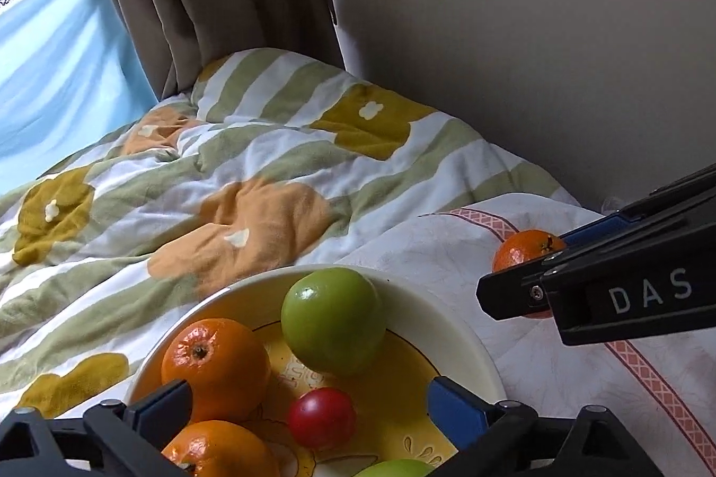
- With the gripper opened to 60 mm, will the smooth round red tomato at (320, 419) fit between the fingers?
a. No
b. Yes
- b. Yes
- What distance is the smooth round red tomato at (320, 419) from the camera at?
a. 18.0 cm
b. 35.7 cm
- a. 18.0 cm
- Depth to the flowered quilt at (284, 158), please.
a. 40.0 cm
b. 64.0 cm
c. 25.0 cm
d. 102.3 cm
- b. 64.0 cm
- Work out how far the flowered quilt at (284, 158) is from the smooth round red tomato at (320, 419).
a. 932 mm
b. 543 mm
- b. 543 mm
